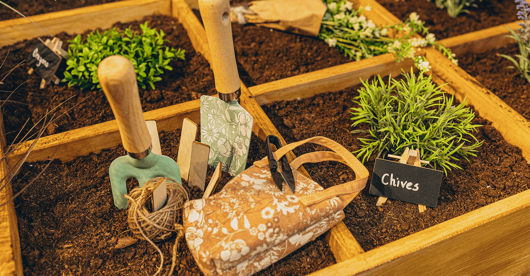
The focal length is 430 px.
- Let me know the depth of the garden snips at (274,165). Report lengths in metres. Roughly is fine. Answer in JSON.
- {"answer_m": 0.51}
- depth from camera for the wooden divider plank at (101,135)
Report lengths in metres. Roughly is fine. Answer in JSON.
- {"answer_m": 0.64}
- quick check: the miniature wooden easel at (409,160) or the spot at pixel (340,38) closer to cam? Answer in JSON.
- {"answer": "miniature wooden easel at (409,160)"}
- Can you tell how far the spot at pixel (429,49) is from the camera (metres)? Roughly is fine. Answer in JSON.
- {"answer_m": 0.81}
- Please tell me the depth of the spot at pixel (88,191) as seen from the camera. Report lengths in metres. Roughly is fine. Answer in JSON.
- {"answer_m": 0.59}
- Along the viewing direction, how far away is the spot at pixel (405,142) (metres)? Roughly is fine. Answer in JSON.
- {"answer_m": 0.63}
